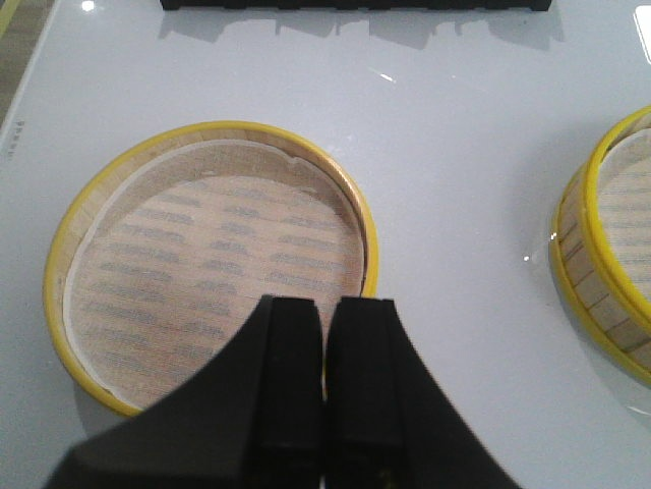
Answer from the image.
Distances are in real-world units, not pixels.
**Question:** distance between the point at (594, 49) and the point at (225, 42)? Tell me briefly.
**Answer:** I get 36.5 cm.

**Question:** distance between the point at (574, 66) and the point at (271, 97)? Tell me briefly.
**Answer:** I get 29.0 cm.

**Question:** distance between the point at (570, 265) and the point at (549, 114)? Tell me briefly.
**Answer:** I get 16.1 cm.

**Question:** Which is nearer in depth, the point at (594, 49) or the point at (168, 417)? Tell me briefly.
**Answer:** The nearer one is the point at (168, 417).

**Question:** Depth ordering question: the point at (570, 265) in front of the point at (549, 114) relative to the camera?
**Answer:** yes

